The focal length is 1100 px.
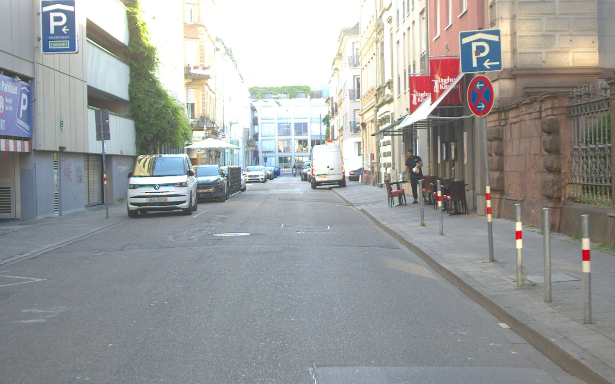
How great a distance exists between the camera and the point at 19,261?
18270 millimetres

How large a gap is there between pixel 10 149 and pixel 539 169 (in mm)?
15816

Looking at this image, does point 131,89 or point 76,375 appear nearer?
point 76,375

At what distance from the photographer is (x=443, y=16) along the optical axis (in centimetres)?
3476

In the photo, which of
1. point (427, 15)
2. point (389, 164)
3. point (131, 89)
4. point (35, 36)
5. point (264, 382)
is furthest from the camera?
point (389, 164)

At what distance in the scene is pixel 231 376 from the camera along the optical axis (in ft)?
25.8

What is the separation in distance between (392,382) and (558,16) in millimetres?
17968

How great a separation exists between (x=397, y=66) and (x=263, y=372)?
150 feet

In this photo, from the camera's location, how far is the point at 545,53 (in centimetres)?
2410

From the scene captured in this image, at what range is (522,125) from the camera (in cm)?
2341

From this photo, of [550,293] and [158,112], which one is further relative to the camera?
[158,112]

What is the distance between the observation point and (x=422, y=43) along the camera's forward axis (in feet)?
136

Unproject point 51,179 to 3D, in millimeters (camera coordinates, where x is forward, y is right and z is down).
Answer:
(31565, -7304, -252)

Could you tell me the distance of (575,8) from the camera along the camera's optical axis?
24062mm

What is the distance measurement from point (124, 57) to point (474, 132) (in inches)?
757

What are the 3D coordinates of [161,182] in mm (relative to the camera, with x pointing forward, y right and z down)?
(32497, -4271, -151)

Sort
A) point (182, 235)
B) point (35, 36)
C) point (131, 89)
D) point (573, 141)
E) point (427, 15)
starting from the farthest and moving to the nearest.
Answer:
point (131, 89) > point (427, 15) > point (35, 36) > point (182, 235) > point (573, 141)

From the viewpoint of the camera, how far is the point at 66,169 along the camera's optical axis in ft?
111

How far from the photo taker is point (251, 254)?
17565 millimetres

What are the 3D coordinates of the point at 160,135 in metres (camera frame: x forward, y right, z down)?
(49.52, -6.53, -2.36)

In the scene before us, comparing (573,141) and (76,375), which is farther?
(573,141)

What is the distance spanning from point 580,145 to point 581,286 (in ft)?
24.2

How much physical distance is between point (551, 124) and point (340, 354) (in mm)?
12722
